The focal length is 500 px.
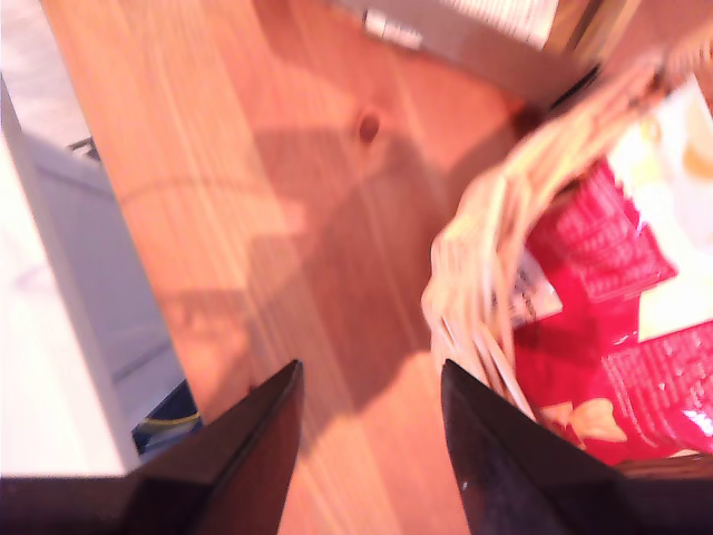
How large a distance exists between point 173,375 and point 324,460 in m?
0.10

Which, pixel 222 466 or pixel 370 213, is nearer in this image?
pixel 222 466

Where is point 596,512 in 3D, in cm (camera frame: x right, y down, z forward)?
(2.8, 2.9, 6.0)

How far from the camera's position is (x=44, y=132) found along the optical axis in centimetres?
29.1

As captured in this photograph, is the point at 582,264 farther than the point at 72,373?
No

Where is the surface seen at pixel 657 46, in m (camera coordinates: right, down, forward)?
(0.164, -0.125, 0.282)

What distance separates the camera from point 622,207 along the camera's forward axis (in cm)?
18.0

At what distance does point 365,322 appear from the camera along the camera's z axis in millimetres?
290

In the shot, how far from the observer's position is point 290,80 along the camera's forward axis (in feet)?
0.93

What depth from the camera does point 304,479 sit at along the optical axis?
0.29 metres

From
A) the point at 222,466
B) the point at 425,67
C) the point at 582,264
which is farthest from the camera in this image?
the point at 425,67

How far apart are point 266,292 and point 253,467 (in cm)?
20.5

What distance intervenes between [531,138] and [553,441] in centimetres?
12.3

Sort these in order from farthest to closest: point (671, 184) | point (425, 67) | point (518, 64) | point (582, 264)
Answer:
1. point (425, 67)
2. point (518, 64)
3. point (582, 264)
4. point (671, 184)

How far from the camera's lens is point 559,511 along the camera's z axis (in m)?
0.07

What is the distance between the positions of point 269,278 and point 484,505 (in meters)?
0.21

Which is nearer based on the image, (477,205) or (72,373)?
(477,205)

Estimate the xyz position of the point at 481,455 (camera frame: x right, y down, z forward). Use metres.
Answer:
(0.023, 0.036, 0.099)

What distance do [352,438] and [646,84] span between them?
0.23 metres

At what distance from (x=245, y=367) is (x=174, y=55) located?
0.18 meters

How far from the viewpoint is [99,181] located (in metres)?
0.29

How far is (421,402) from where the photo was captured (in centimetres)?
29.2

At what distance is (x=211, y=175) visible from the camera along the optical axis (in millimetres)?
288
